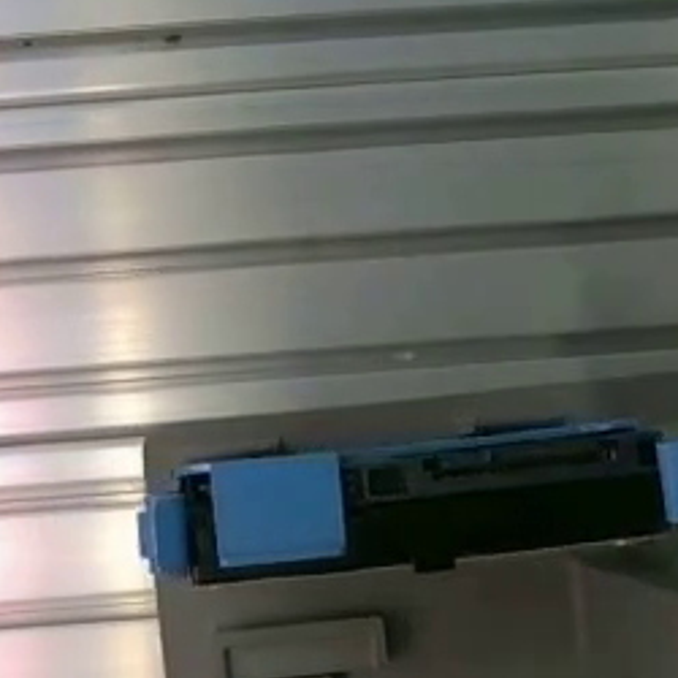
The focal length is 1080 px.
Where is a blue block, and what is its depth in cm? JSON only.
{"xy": [277, 503], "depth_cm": 21.8}
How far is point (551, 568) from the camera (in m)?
0.371
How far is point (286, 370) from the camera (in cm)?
38.1
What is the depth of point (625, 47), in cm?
38.8
